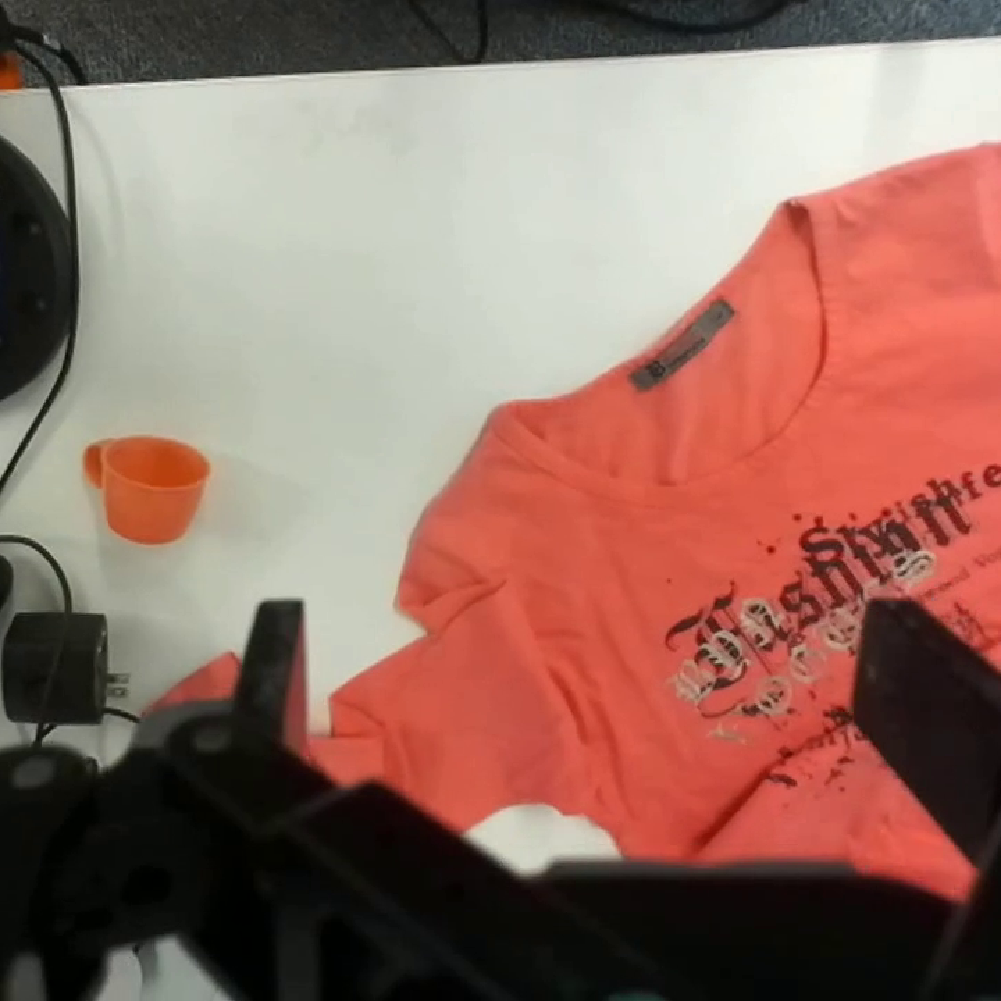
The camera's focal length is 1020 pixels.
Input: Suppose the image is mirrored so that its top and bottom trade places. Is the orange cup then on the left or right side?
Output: Left
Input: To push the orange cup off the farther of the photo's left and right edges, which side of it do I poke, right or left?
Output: Left
